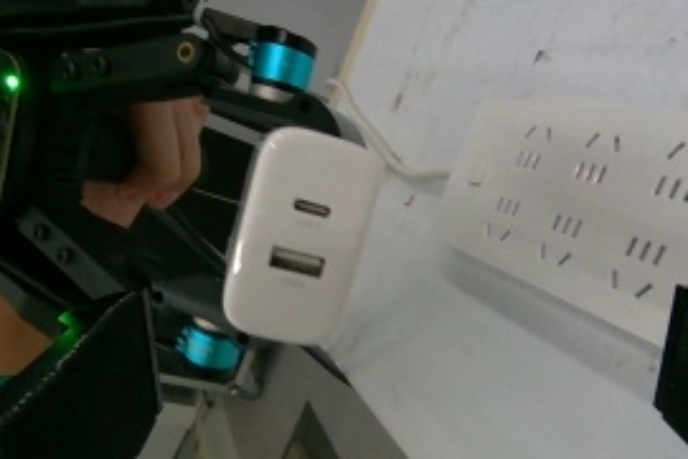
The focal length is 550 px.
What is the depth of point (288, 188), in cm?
11.8
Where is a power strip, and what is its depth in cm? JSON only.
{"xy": [618, 204], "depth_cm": 22.5}
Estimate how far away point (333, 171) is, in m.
0.118
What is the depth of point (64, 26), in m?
0.150
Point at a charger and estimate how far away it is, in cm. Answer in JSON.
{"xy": [316, 173], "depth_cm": 11.8}
